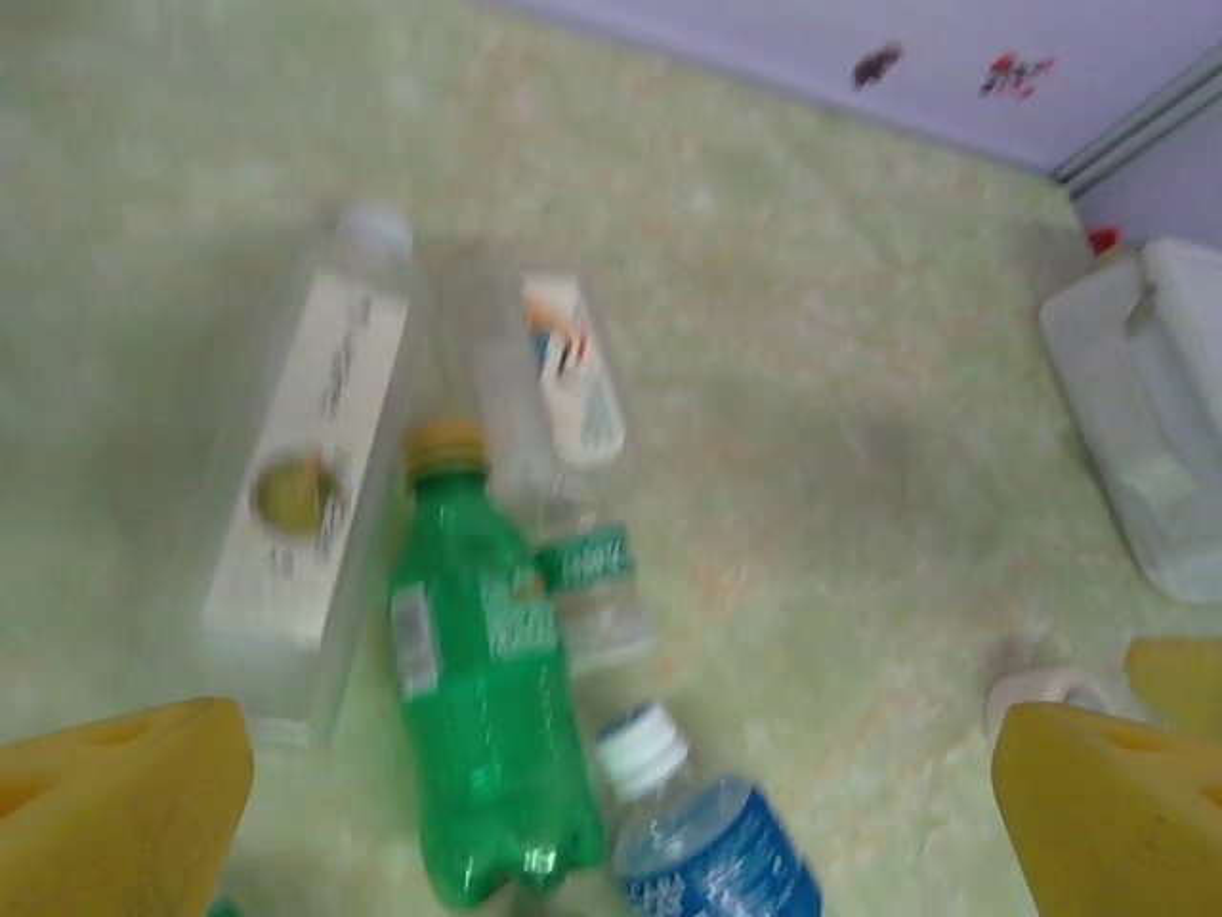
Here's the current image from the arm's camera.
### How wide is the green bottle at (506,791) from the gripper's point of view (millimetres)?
53mm

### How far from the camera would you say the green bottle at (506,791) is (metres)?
Its depth is about 0.230m.

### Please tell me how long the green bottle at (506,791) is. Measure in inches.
Probably 6.1in.

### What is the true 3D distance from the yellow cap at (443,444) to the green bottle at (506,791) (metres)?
0.122m or so.

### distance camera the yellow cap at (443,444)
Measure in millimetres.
Roughly 278mm.

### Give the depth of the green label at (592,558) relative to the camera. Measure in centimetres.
Its depth is about 28.4cm.

